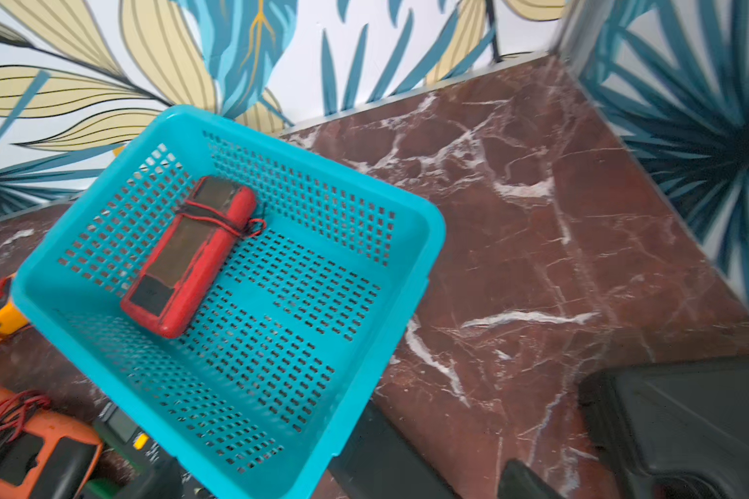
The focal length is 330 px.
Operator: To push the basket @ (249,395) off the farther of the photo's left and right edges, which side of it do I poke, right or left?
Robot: Left
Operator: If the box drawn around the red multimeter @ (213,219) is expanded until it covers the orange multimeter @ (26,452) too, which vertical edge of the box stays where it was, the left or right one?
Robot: Right
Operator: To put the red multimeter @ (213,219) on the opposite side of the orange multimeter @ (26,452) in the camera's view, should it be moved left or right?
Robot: Left
